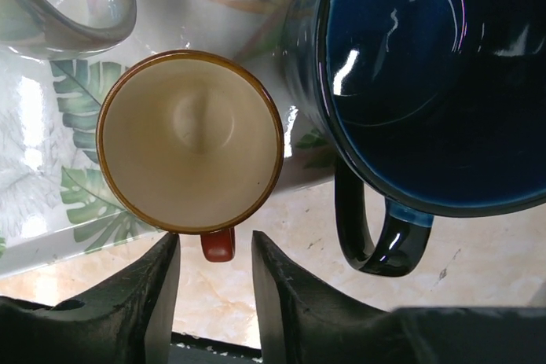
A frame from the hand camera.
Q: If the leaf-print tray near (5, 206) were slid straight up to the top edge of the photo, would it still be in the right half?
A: no
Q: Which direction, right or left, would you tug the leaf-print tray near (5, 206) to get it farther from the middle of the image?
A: left
